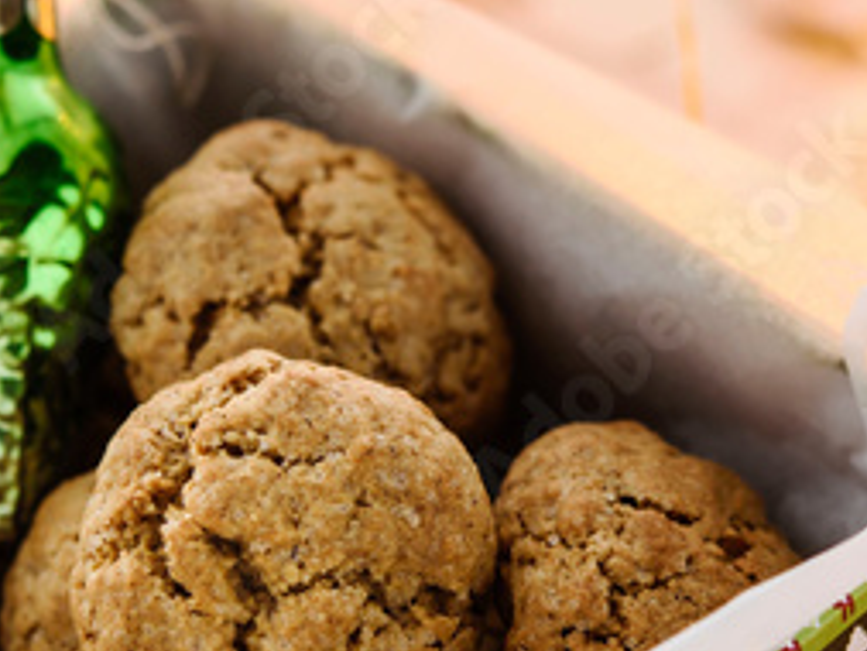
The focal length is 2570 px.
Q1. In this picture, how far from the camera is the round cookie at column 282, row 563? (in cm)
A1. 29.4 cm

